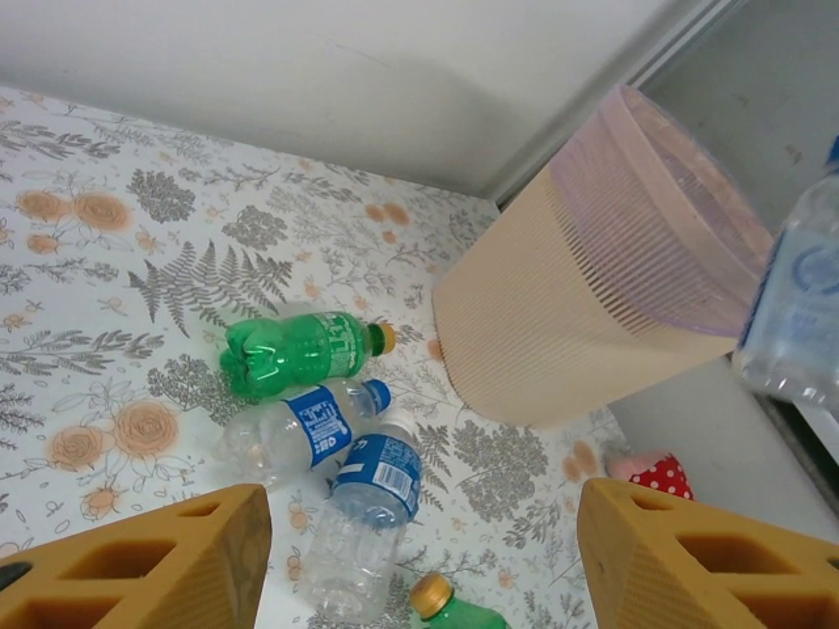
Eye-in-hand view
Input: Sweeping upward from the bottom border of the picture, would the green bottle at [435, 603] be reached before the blue cap at [380, 393]?
(A) yes
(B) no
Output: A
Input: Taking image rows numbered from the bottom, is the row of the blue cap at [380, 393] minus the row of the green bottle at [435, 603] negative or positive?
(A) negative
(B) positive
Output: B
